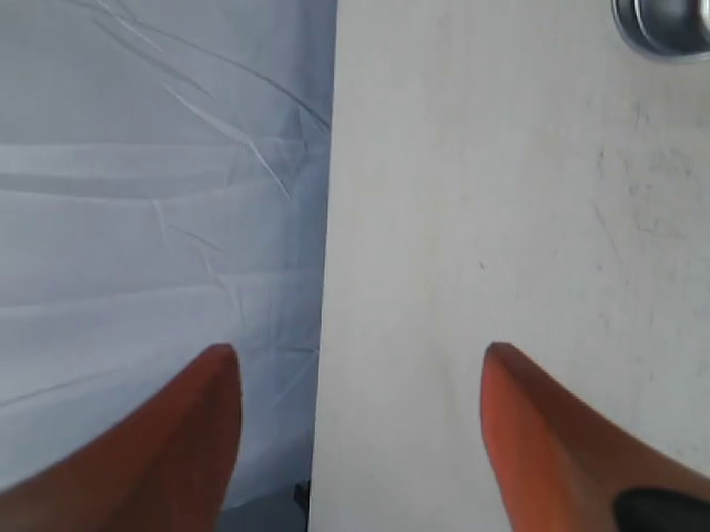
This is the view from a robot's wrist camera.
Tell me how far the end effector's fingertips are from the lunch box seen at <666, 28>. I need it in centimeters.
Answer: 23.7 centimeters
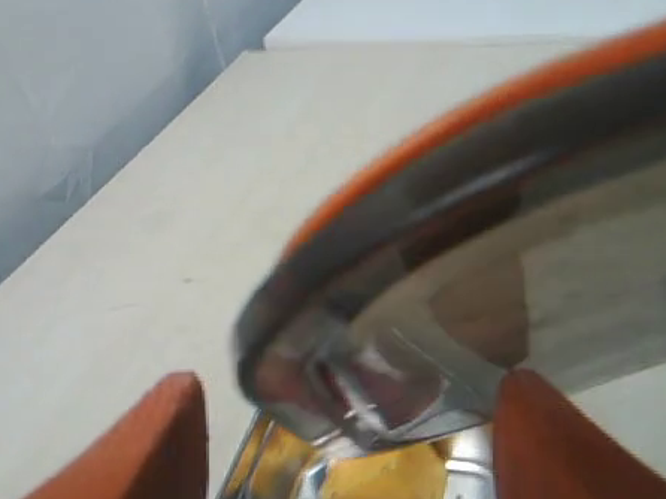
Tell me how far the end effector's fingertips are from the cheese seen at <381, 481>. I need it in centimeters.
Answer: 29.0 centimeters
